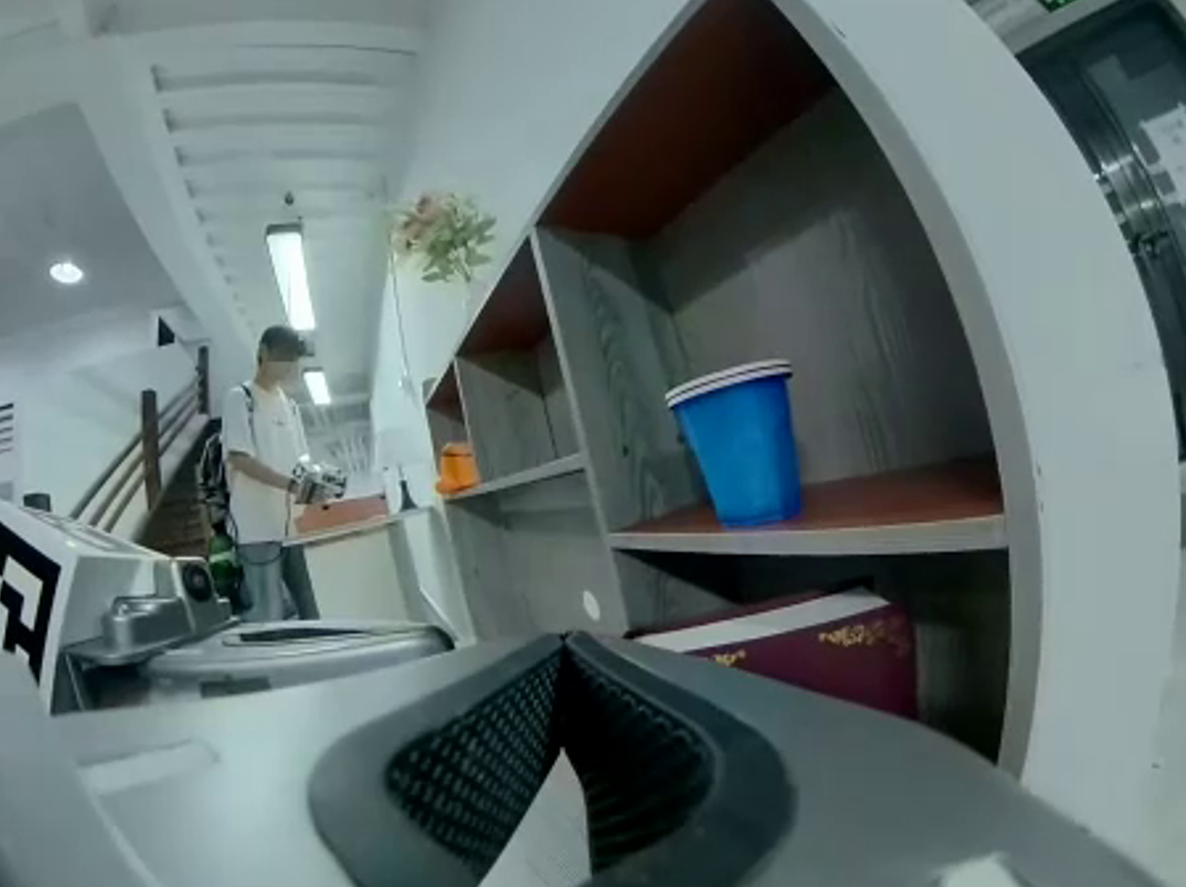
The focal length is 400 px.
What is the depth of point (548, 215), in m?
0.32
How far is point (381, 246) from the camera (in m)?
2.20
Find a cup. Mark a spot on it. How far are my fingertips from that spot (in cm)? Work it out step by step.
Where the fingertips would meet: at (545, 634), depth ≈ 10.7 cm
Cup: at (740, 442), depth ≈ 20.6 cm
Ahead = object depth - fingertip depth = 20.6 - 10.7 = 9.9 cm
Right of the fingertips ≈ 9.9 cm
Down from the fingertips ≈ -5.5 cm
Distance = √(ahead² + right² + down²) = √(9.9² + 9.9² + (-5.5)²) = 15.0 cm
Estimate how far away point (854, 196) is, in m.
0.21
